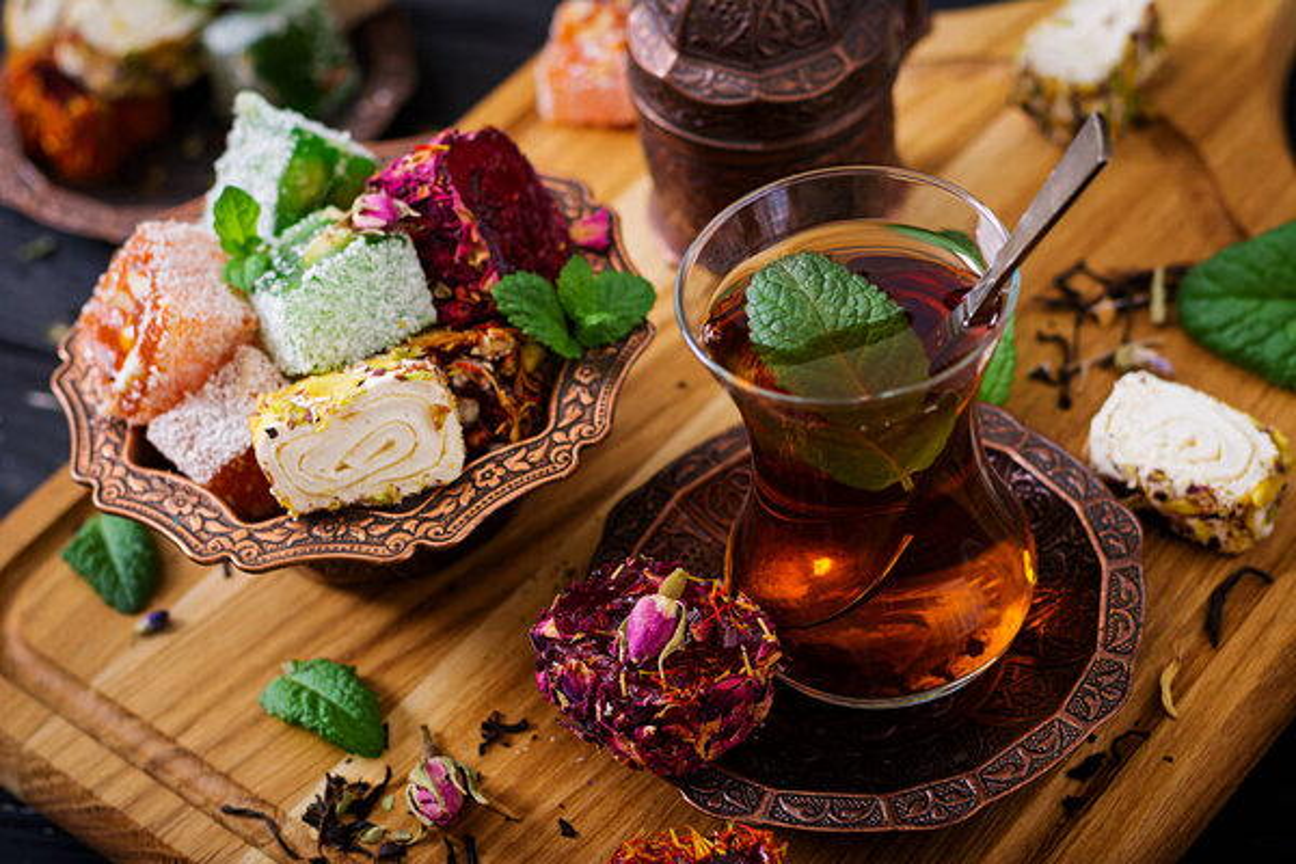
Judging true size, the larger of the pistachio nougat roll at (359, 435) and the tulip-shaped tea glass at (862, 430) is the tulip-shaped tea glass.
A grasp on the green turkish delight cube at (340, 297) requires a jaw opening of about 3.7 cm.
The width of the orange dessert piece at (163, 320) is 3.7 cm.
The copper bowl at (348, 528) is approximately 11.3 cm in width.
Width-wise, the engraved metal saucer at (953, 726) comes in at 11.3 cm.
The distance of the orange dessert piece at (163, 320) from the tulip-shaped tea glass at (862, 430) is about 16.4 cm.
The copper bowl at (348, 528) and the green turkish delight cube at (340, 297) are 5.1 cm apart.
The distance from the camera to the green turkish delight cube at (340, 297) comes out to 43.0 cm.
